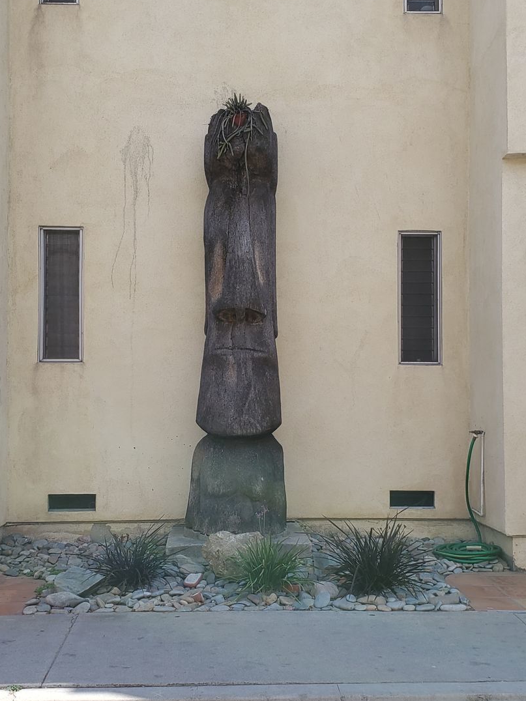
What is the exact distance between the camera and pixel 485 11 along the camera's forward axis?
7058mm

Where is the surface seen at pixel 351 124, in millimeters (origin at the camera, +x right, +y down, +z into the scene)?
(818, -2083, 7398)

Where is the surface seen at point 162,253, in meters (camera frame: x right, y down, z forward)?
(-0.92, -0.88, 7.33)

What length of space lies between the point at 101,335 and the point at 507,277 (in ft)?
11.8

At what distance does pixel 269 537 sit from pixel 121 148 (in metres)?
3.73

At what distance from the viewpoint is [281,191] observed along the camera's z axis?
7340 mm

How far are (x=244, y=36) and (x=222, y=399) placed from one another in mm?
3403

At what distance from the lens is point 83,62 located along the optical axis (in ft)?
24.1

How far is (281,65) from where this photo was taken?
24.2 feet

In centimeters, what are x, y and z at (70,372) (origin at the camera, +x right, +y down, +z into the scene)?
(-174, 20, 727)

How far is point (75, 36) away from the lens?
289 inches

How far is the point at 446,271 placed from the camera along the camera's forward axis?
746cm

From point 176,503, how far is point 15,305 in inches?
91.1

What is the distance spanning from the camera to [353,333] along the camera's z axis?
24.2 feet

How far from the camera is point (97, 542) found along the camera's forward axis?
276 inches

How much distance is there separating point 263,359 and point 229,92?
2.57 metres

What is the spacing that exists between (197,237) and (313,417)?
196 cm

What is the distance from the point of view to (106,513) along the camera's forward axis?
7.25m
